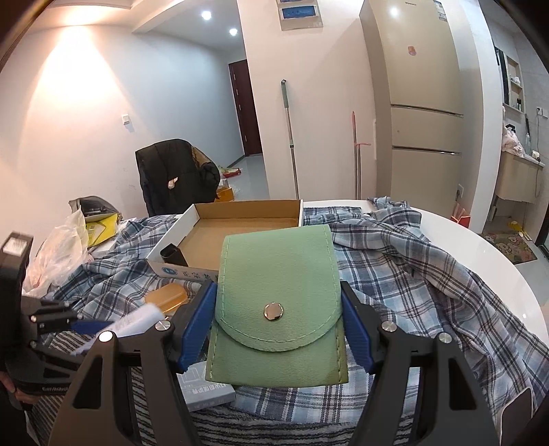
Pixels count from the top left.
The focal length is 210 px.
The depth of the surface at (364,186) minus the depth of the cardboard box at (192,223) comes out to 3.8ft.
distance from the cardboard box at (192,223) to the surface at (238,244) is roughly 1.1ft
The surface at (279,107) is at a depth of 4.8ft.
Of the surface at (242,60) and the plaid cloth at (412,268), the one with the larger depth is the surface at (242,60).
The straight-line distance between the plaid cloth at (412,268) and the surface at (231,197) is 7.6ft.
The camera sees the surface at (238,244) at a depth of 0.4ft.
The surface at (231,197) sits 7.9ft from the camera.
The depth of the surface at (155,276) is 1.1ft.
